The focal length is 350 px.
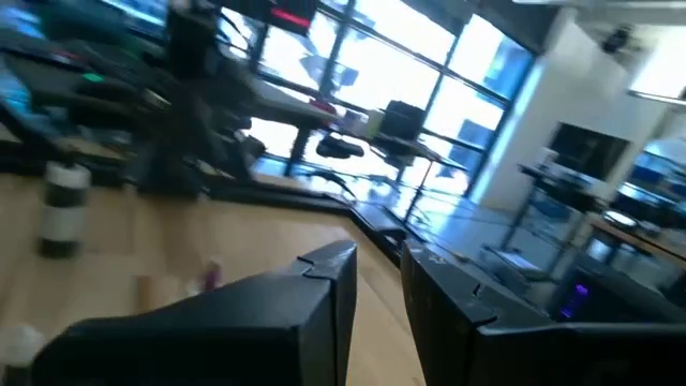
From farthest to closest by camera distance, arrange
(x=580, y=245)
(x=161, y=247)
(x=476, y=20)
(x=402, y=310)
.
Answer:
(x=476, y=20)
(x=580, y=245)
(x=402, y=310)
(x=161, y=247)

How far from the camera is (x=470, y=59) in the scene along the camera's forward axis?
405.4cm

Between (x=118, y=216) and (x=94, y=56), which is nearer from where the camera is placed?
(x=118, y=216)

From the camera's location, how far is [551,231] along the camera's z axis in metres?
3.52

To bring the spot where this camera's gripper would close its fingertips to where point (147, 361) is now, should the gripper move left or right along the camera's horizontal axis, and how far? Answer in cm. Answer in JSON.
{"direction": "left", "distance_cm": 3.2}

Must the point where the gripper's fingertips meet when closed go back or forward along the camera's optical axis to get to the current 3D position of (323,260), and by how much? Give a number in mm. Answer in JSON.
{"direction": "back", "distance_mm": 20}

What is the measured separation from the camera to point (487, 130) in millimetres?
4528

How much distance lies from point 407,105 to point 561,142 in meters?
1.59

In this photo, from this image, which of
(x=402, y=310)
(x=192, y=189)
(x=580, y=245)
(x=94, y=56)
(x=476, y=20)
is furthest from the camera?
(x=476, y=20)

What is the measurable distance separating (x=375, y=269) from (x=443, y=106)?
3945 mm

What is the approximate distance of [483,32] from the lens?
3.98 meters

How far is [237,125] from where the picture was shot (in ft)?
1.44

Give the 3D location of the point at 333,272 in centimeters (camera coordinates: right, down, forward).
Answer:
(-0.4, 1.8, 7.9)

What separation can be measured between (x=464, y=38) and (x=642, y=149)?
7.822ft

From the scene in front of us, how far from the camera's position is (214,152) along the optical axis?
35.5 cm

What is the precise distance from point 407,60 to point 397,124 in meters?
1.28

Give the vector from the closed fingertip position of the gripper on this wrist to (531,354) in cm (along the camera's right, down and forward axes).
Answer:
(1.2, 0.1, -6.6)

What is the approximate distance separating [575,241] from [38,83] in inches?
145.82

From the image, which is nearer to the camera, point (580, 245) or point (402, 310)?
point (402, 310)

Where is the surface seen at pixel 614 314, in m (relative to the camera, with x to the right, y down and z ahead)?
(1.883, 0.854, 2.467)

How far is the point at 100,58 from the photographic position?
910mm

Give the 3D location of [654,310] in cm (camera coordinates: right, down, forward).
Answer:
(204.5, 77.8, 233.2)

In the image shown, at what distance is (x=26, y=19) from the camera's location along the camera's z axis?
2282 millimetres

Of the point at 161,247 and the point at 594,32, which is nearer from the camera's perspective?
the point at 161,247

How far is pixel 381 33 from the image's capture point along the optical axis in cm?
361.6

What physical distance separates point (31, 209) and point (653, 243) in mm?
3569

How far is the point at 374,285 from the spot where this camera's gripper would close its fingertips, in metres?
0.45
